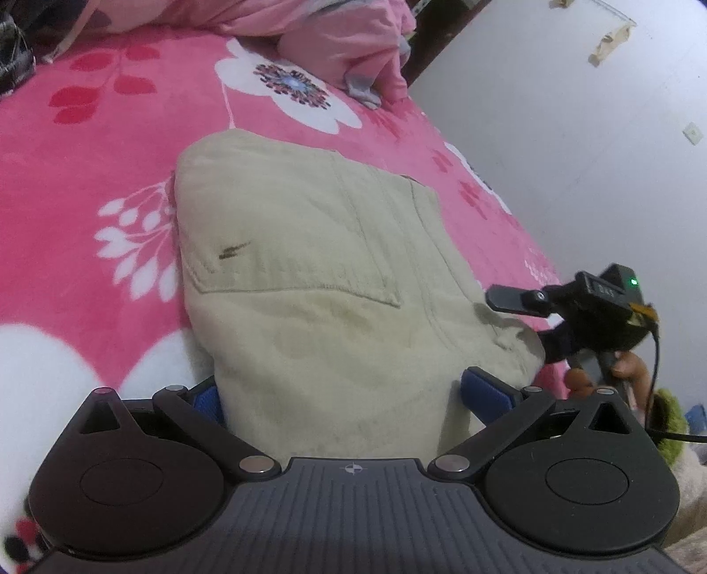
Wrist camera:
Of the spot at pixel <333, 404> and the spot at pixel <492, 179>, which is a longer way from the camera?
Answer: Between the spot at pixel <333, 404> and the spot at pixel <492, 179>, the more distant from the lens is the spot at pixel <492, 179>.
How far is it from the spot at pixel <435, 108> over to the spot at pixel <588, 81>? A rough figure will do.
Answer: The vector from the spot at pixel <435, 108> to the spot at pixel <588, 81> has a length of 38 inches.
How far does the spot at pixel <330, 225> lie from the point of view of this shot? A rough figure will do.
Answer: The spot at pixel <330, 225> sits 7 inches from the camera.
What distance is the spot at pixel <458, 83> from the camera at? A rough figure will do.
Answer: The spot at pixel <458, 83> appears at a camera distance of 64 inches.
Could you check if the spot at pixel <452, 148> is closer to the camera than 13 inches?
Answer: No.
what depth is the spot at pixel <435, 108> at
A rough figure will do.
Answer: Looking through the camera, the spot at pixel <435, 108> is about 70 inches away.
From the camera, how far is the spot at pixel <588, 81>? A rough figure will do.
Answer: From the lens, the spot at pixel <588, 81> is about 42 inches away.
